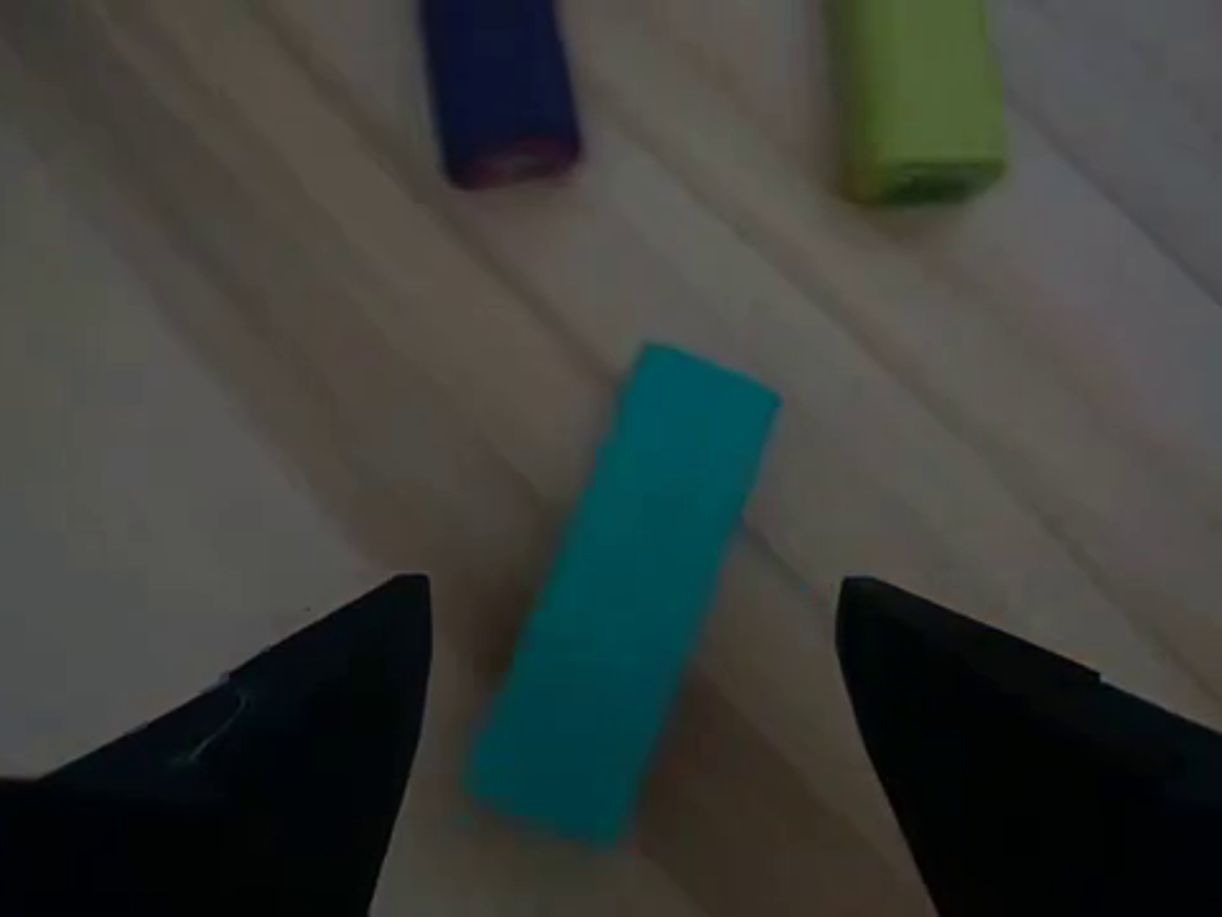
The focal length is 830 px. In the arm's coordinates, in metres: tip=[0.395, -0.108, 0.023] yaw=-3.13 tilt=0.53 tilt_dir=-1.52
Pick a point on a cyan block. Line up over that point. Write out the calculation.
Cyan block: at (630, 587)
Where the gripper would land: (634, 602)
Error right in the image ≈ -0.001 m
Error up in the image ≈ 0.002 m
Image right, in the arm's axes = (cos(yaw), sin(yaw)) = (cos(-3.13), sin(-3.13)) = (-1.000, -0.012)
Image up, in the arm's axes = (-sin(yaw), cos(yaw)) = (0.012, -1.000)
Move = error right × image right + error up × image up = -0.001 × (-1.000, -0.012) + 0.002 × (0.012, -1.000) = (0.001, -0.002) m
Goal = tip + move = (0.395, -0.108) + (0.001, -0.002) = (0.396, -0.110) m
Length of the move = √(0.001² + (-0.002)²) = 0.002 m
Lined up already (within 0.02 m)? 0.002 < 0.02, so yes
